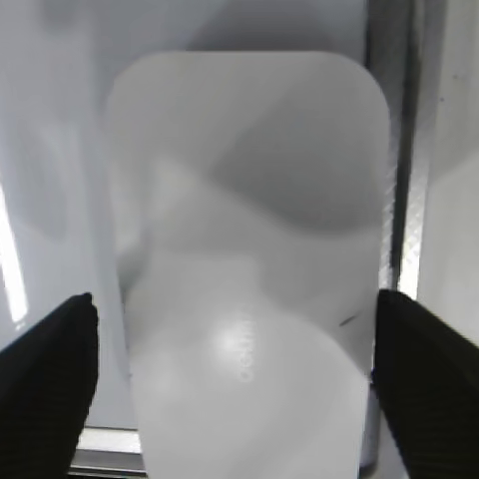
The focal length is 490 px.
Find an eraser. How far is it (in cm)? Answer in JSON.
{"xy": [251, 270], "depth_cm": 11.8}
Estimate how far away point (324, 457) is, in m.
0.138
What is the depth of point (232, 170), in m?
0.112
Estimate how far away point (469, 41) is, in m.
0.131
